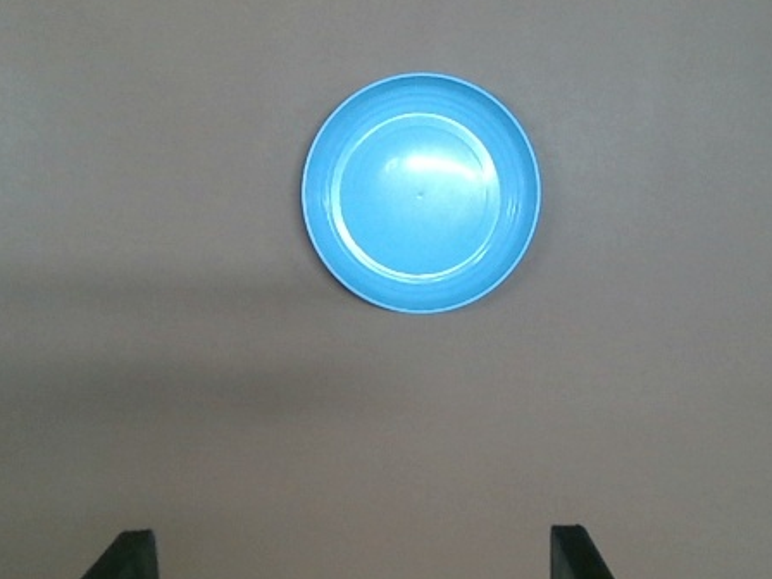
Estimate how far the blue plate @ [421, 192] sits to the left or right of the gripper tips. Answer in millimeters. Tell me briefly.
33mm to the right.

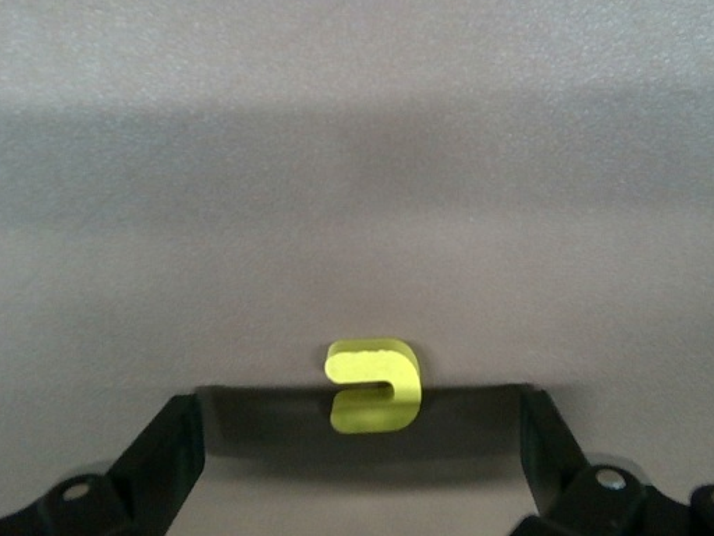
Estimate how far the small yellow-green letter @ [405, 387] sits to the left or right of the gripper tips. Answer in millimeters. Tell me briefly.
12mm to the right.

